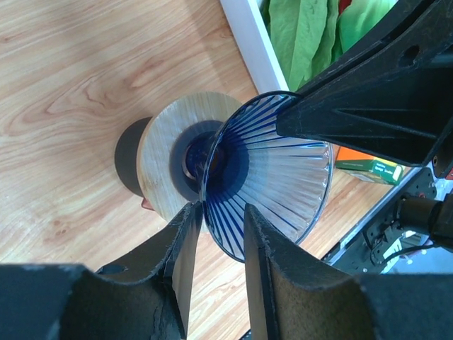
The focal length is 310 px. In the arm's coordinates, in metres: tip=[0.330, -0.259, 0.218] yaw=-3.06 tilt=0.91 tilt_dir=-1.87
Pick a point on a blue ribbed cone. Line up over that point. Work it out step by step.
Blue ribbed cone: pixel (266, 169)
Where the gripper would land: (178, 191)
Error right in the picture: about 0.055 m
Error up in the picture: about 0.017 m
Picture right, in the arm's axes = (cos(yaw), sin(yaw)) = (cos(-3.06), sin(-3.06)) = (-0.997, -0.082)
Picture up, in the arm's axes = (-sin(yaw), cos(yaw)) = (0.082, -0.997)
Move = error right * picture right + error up * picture up = 0.055 * (-0.997, -0.082) + 0.017 * (0.082, -0.997) = (-0.053, -0.021) m
New position = tip + move = (0.330, -0.259) + (-0.053, -0.021) = (0.277, -0.280) m
Length of the move = sqrt((-0.053)^2 + (-0.021)^2) = 0.057 m
Already lined up (within 0.02 m)? 0.057 >= 0.02, so no
